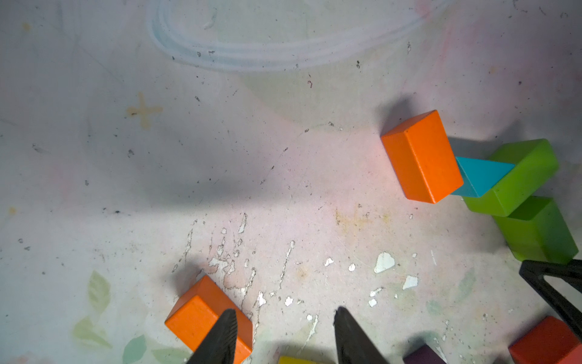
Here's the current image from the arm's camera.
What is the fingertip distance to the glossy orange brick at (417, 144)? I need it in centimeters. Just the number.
13.7

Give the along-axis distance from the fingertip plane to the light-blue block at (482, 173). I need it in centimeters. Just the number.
8.6

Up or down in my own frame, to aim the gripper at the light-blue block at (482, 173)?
up

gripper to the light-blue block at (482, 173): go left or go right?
right

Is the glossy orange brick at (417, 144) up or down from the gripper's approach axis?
up

